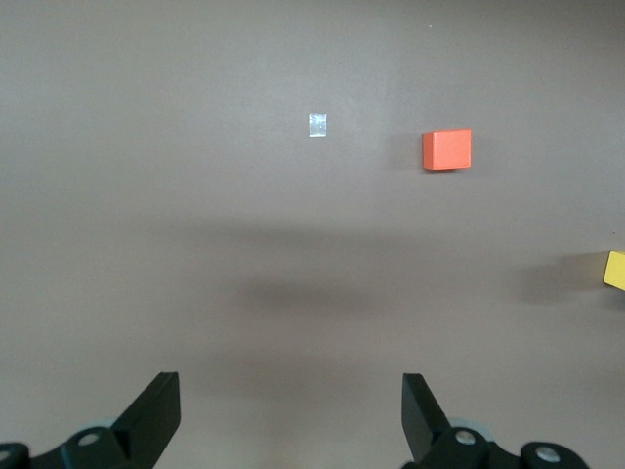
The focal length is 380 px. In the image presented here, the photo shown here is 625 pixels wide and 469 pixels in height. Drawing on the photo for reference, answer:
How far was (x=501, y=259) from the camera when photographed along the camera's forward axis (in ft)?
1.845

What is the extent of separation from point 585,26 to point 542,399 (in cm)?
55.3

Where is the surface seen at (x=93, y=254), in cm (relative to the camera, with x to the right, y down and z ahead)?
(-33.1, 2.3, 55.9)

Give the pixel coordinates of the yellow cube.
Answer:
(616, 271)

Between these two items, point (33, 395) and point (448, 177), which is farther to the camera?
point (33, 395)

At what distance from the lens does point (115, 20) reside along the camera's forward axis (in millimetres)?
489

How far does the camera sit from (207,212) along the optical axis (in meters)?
0.546

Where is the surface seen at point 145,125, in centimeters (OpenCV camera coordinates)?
(-23.5, -15.6, 51.9)

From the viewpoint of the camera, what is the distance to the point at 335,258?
0.561 metres

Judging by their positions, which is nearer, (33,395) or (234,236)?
(234,236)

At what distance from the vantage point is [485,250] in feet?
1.835

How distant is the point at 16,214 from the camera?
54.6cm

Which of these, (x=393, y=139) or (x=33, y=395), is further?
(x=33, y=395)

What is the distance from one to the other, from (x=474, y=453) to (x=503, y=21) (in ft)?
1.834

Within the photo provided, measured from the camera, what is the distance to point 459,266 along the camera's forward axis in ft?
1.851

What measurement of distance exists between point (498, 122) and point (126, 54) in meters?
0.511

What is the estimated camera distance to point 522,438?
62.8 centimetres

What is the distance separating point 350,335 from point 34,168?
0.519 metres
